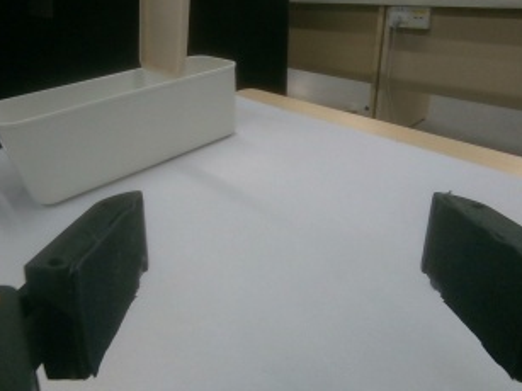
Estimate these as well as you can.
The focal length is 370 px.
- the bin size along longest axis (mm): 257
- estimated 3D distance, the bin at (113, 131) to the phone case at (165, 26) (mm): 136
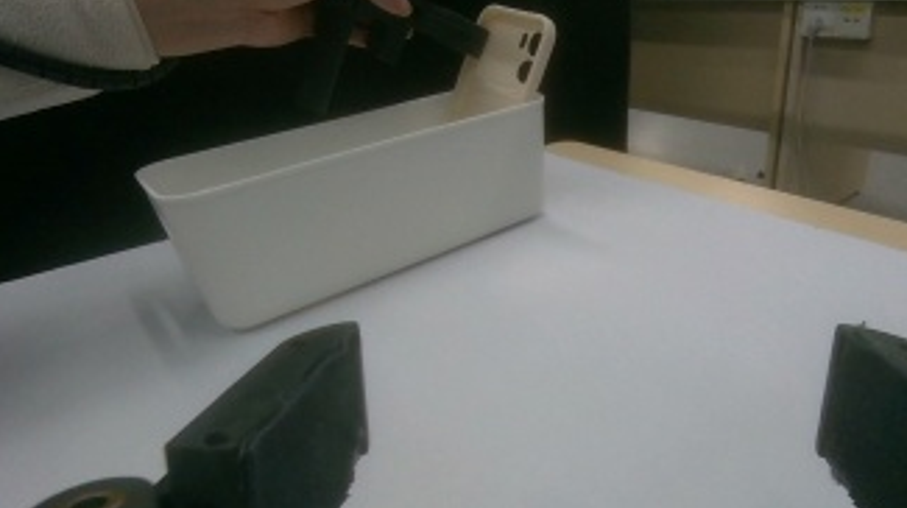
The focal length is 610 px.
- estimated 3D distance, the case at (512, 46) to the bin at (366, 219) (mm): 194
